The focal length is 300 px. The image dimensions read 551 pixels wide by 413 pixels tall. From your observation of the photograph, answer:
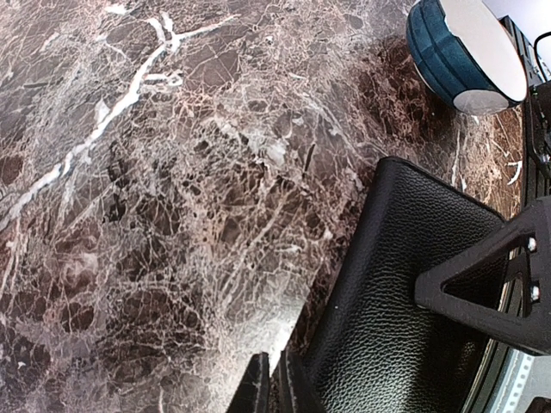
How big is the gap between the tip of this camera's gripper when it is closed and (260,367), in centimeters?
1.6

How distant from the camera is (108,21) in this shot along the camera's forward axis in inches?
5.37

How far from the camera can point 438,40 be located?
5.77 inches

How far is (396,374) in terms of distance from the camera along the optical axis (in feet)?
0.403

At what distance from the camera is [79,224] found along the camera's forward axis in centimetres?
12.1

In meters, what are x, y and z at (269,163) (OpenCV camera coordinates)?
(0.001, -0.023, 0.153)

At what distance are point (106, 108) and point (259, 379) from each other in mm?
141

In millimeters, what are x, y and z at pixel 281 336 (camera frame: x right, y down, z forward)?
(7, 67, 142)

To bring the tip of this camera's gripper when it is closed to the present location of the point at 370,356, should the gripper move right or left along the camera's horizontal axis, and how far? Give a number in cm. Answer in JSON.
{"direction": "right", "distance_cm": 4.7}

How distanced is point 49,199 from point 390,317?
7.04 inches

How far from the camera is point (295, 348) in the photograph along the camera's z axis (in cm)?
14.3

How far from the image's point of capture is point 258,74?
0.159 m

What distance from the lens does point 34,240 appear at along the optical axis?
0.113 m

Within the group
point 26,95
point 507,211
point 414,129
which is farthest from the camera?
point 507,211

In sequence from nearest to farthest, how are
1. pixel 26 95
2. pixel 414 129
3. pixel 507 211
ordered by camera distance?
pixel 26 95, pixel 414 129, pixel 507 211

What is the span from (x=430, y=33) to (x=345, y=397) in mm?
219

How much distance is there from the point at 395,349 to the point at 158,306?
0.386 feet

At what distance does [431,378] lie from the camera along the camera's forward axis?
124mm

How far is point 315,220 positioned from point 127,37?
0.152 metres

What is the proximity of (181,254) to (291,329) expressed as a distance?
0.223 feet

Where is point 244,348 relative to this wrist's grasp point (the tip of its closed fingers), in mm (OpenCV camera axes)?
(-14, 16, 44)

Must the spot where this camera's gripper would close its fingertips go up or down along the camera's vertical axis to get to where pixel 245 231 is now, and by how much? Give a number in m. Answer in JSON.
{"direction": "up", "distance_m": 0.042}

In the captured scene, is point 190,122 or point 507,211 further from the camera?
point 507,211

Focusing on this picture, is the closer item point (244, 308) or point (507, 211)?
point (244, 308)

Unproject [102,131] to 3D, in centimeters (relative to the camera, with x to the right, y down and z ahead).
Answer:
(-8.4, -3.9, 13.0)

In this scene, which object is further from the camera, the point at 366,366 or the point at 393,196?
the point at 393,196

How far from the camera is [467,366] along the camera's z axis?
126mm
